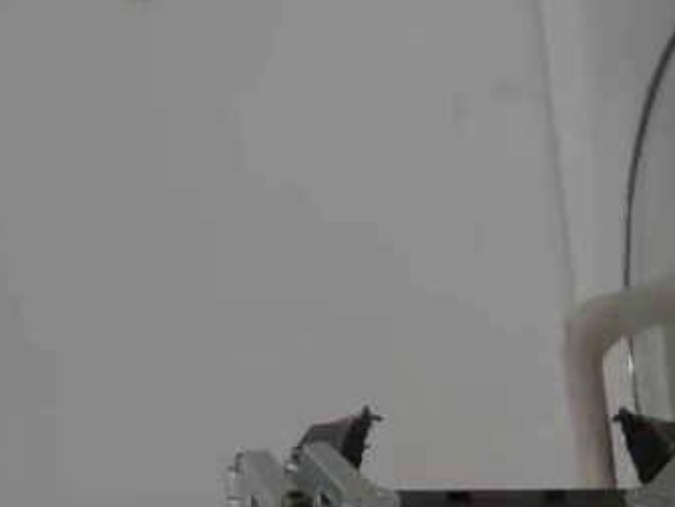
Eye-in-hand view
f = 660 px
<question>From where this photo was taken, how far away is the spot at (346, 99)? Reply in plain English.</question>
<answer>450 mm, roughly.</answer>
<question>What's the z-distance of the spot at (274, 37) from the camera? Reply in plain English.</question>
<answer>Estimated at 448 mm.</answer>
<question>If I'm looking through this camera, how far away is the spot at (5, 495)? Reply in plain English.</question>
<answer>Looks like 458 mm.</answer>
<question>In three-dimensional space, how far apart are the spot at (420, 79) and the spot at (346, 99)? Reply in plain English.</question>
<answer>Roughly 52 mm.</answer>
